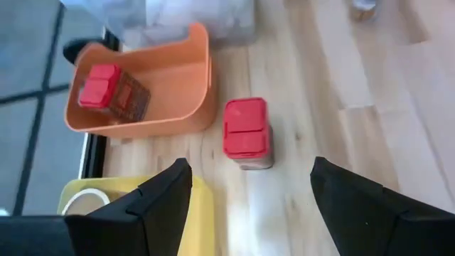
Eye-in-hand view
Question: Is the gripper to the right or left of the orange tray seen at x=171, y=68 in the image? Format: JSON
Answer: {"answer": "right"}

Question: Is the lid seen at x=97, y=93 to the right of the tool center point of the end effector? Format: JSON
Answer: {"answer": false}

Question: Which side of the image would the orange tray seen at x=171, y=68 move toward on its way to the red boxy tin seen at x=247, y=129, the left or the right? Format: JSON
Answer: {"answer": "right"}

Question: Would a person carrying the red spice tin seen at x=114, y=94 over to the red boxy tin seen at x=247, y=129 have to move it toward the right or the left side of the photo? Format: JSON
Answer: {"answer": "right"}

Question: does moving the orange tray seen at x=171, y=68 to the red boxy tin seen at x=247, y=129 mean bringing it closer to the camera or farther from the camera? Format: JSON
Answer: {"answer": "closer"}

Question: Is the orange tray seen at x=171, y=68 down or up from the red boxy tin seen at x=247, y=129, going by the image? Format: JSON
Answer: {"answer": "up"}

